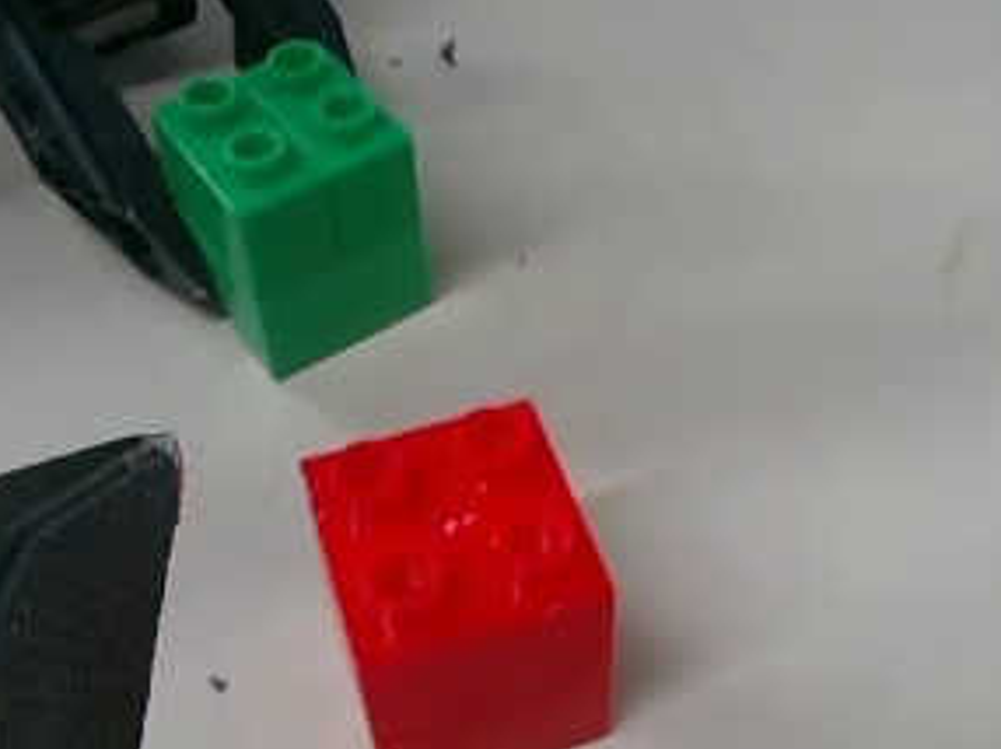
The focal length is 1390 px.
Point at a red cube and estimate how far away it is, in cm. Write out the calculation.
Location: (460, 554)
Edges: (348, 631), (605, 563)
Apparent span = √((605 - 348)² + (631 - 563)²) = 266 px
True span ≈ 3.1 cm
Distance = focal length · true span / apparent span = 1390 · 3.1 / 266 = 16.2 cm
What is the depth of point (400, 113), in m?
0.266
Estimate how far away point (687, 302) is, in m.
0.228
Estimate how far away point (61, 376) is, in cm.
22.6
